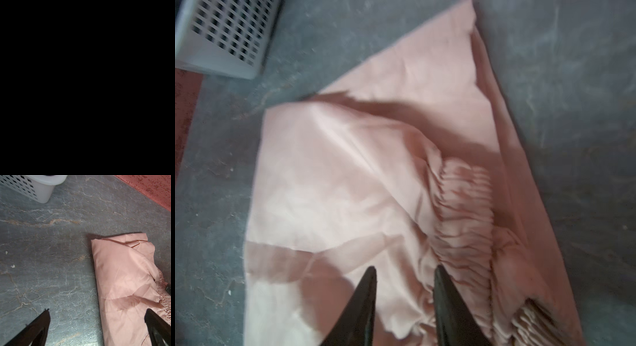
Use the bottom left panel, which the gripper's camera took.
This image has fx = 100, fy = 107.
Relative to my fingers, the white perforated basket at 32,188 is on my left.
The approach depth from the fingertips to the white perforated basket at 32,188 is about 0.165 m.
